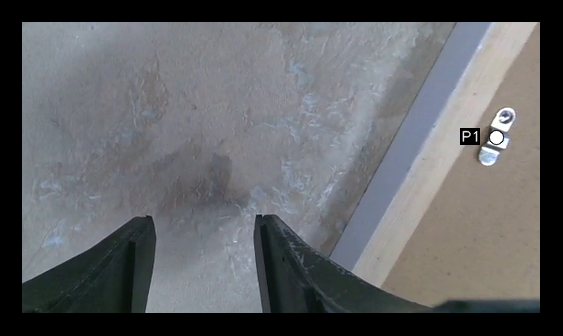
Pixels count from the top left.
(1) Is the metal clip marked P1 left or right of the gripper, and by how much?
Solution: Approximately 4.8 inches to the right.
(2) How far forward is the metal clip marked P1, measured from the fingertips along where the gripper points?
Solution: It's 1.4 inches.
